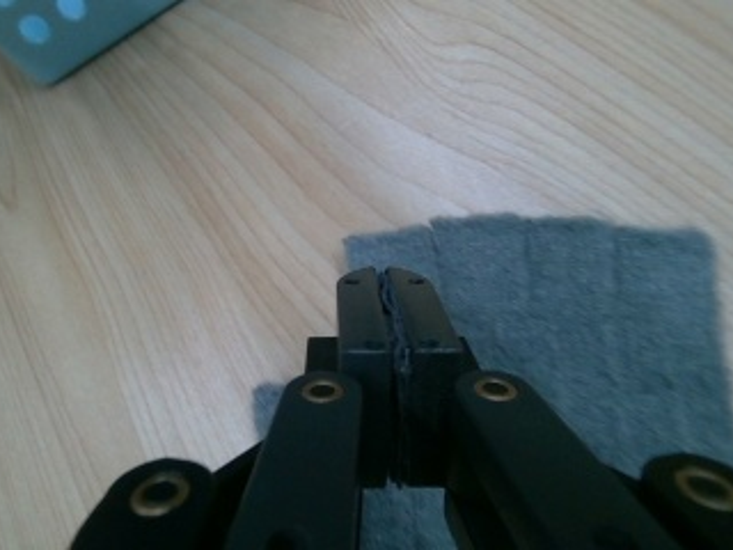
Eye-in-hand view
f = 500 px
Prompt: How far is point [665, 202] from me, looking through this camera? Answer in inches.
Response: The depth at point [665, 202] is 5.5 in.

Prompt: How far is point [269, 333] from me, looking through this camera? Answer in inches.
Response: The depth at point [269, 333] is 5.4 in.

Prompt: How far is the cloths at [587, 321] from me, looking through this camera? Answer in inches.
Response: The depth at the cloths at [587, 321] is 5.0 in.

Prompt: How far is point [349, 152] from me, looking through this camera? Answer in inches.
Response: The depth at point [349, 152] is 6.1 in.

